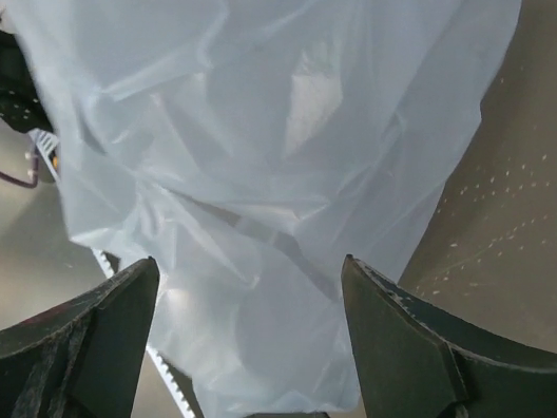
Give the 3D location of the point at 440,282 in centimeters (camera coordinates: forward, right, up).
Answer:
(34.2, 13.2, -6.0)

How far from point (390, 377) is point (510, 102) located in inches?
12.48

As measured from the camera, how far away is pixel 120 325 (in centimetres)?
10.7

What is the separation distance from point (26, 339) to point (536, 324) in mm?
342

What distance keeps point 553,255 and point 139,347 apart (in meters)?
0.312

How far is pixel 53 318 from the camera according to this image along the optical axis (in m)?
0.087

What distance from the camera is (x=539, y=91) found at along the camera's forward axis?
335 millimetres

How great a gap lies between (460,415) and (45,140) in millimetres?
632

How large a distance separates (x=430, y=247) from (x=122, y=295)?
11.57 inches

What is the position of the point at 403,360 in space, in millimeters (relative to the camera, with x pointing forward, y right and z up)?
(92, 28, -34)

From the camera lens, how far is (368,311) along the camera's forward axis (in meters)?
0.119

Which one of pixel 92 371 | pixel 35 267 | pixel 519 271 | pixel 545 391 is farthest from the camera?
pixel 35 267

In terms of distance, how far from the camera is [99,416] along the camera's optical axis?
3.64 inches

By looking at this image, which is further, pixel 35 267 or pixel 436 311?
pixel 35 267

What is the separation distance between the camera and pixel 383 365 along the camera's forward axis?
0.106m

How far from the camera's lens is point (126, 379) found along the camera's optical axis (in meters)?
0.112

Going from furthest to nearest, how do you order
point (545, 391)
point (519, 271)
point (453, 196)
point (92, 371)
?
point (453, 196), point (519, 271), point (92, 371), point (545, 391)

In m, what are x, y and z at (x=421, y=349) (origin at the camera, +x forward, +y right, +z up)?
(0.083, 0.028, -0.028)

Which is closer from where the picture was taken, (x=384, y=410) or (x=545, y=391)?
(x=545, y=391)

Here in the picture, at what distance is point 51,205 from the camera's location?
0.544 metres

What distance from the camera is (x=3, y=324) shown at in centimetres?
54.7

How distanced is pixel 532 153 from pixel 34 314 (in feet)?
1.918

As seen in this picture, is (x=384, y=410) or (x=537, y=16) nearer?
(x=384, y=410)
